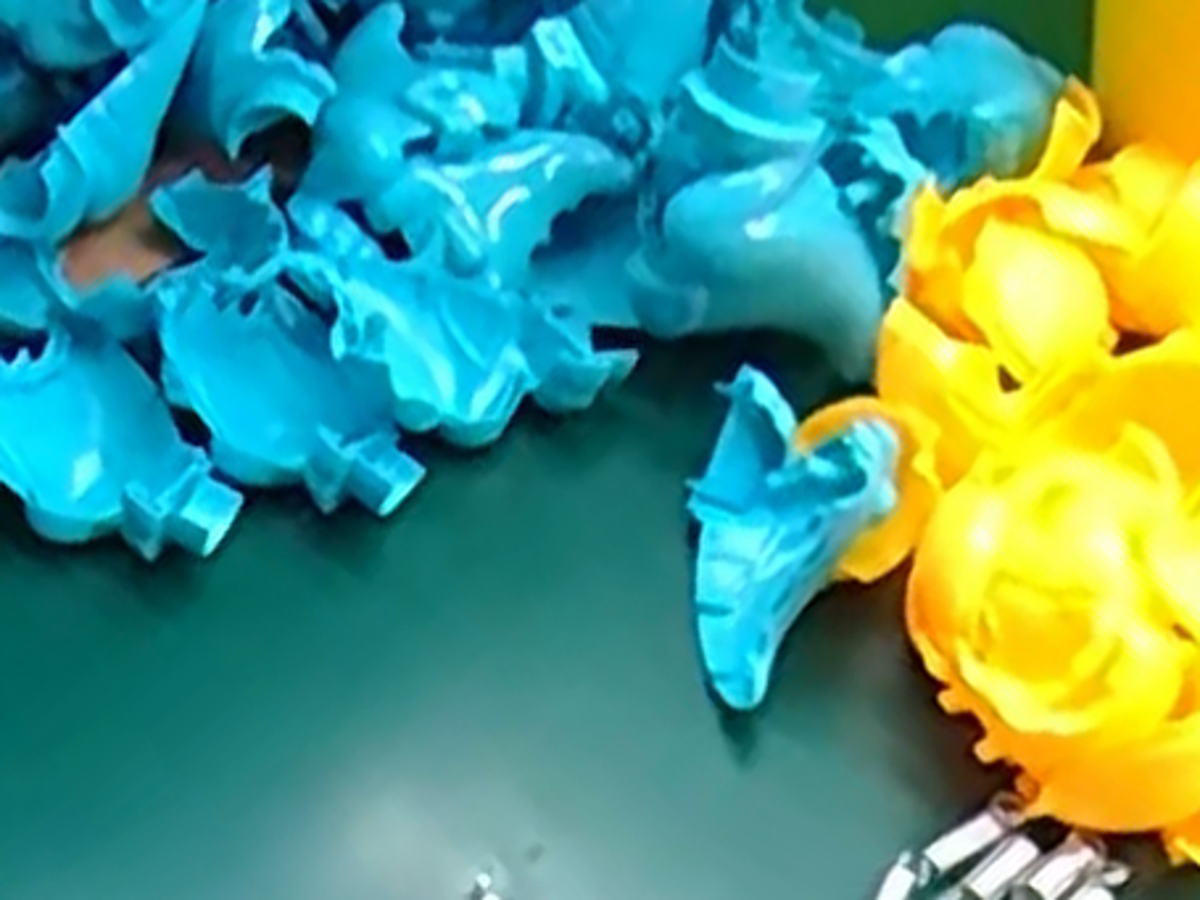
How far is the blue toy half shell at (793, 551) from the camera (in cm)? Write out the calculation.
Edge pixels: (861, 418), (736, 712)
Actual size ≈ 6.4 cm
Apparent size = sqrt((861 - 736)^2 + (712 - 418)^2) = 319 px
Focal length ≈ 1900 px
Distance = focal length * actual size / apparent size = 1900 * 6.4 / 319 = 38.1 cm
